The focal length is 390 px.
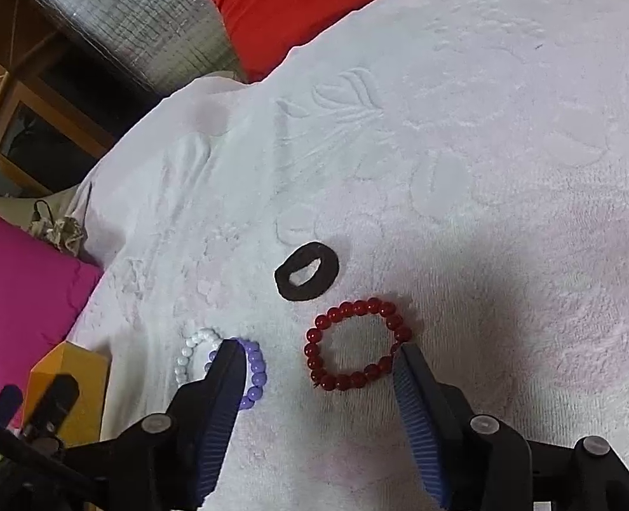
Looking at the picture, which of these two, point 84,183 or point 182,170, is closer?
point 182,170

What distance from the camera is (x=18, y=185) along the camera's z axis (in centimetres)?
102.2

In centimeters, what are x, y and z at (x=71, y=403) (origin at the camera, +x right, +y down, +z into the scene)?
(-13.8, 8.5, 17.9)

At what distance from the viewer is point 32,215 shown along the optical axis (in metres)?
0.875

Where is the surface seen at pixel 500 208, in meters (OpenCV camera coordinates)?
(0.107, -0.027, 0.205)

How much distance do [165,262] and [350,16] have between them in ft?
1.461

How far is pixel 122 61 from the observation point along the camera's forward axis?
36.62 inches

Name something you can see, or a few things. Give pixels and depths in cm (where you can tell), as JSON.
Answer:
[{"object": "red bracelet", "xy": [354, 344]}, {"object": "towel", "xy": [564, 180], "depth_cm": 18.5}]

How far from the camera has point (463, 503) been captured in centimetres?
6.6

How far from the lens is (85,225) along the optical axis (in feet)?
2.394

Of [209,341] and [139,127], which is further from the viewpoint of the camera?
[139,127]

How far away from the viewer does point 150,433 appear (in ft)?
0.242

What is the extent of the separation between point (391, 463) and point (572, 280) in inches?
4.93

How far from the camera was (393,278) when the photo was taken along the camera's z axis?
0.227m

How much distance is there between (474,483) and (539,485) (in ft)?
0.054

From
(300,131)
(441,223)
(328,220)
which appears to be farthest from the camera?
(300,131)

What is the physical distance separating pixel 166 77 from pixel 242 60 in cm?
40.7

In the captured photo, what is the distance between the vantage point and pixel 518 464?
0.204 feet
